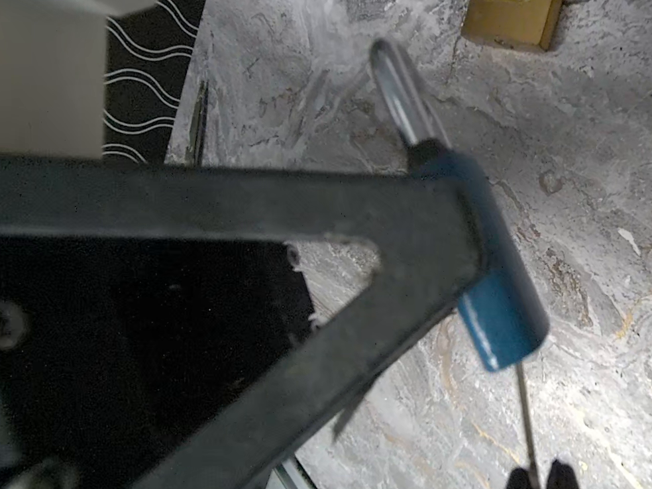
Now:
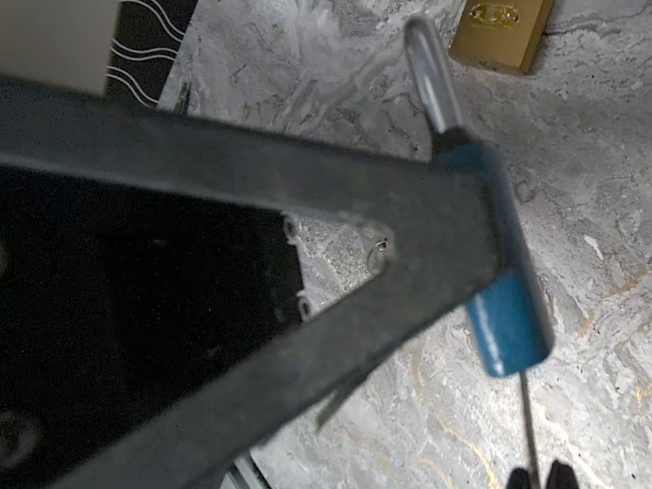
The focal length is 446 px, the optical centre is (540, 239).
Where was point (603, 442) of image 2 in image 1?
[648, 452]
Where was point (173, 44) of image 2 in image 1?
[189, 40]
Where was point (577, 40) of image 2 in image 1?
[601, 8]
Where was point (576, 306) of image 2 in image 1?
[612, 306]
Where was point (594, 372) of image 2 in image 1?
[634, 377]
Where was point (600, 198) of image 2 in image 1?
[634, 186]
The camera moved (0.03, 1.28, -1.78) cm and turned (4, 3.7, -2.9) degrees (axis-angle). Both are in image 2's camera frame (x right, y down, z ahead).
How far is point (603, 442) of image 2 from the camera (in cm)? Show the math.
Match in image 1: (648, 452)
Lens distortion: small, but non-square pixels can throw off triangulation
Estimated depth ≈ 20.4 cm
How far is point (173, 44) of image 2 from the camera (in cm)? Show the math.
Match in image 1: (189, 40)
Lens distortion: small, but non-square pixels can throw off triangulation
Estimated depth ≈ 51.9 cm
